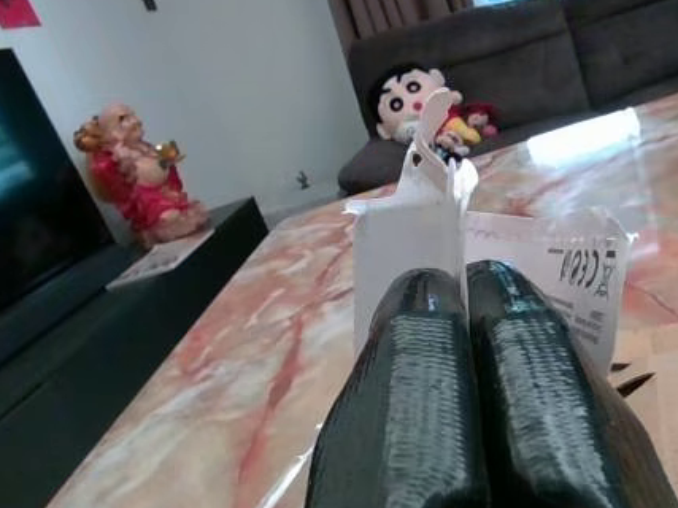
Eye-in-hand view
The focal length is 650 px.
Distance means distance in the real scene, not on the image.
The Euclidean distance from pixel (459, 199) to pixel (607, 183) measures 53.5 cm.
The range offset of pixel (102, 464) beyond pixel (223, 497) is 10.4 cm.
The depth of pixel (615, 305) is 10.9 cm.
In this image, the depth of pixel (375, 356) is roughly 6.7 cm.
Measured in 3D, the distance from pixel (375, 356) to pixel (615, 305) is 6.2 cm.
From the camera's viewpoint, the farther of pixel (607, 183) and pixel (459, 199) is pixel (607, 183).
